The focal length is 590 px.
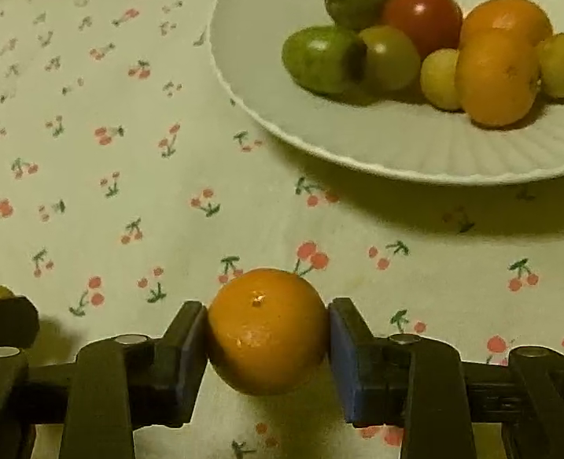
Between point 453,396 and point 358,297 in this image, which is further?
point 358,297

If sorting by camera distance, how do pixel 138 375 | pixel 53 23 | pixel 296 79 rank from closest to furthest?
pixel 138 375 → pixel 296 79 → pixel 53 23

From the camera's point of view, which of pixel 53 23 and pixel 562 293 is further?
pixel 53 23

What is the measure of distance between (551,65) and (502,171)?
0.061m

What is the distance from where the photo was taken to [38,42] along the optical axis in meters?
0.342

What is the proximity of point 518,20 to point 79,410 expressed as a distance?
0.725 ft

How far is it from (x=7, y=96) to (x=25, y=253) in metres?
0.125

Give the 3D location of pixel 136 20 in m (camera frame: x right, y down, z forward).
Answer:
(-0.090, -0.127, 0.337)

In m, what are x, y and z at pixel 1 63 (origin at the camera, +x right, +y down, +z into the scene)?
(-0.180, -0.103, 0.336)

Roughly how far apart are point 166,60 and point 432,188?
16.0 centimetres

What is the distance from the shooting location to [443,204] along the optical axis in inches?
8.45

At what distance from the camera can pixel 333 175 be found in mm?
230

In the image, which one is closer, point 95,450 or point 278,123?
point 95,450

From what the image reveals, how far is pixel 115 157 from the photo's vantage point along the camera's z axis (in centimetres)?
26.6

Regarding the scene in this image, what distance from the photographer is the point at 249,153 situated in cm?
24.3

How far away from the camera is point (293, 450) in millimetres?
173

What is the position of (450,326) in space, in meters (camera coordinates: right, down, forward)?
(0.056, 0.033, 0.188)

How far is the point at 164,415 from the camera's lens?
96 mm

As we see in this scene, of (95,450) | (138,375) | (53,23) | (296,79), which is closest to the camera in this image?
(95,450)

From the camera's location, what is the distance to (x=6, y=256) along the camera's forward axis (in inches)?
9.47

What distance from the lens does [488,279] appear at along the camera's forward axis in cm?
19.4

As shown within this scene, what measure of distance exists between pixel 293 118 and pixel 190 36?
0.411 ft
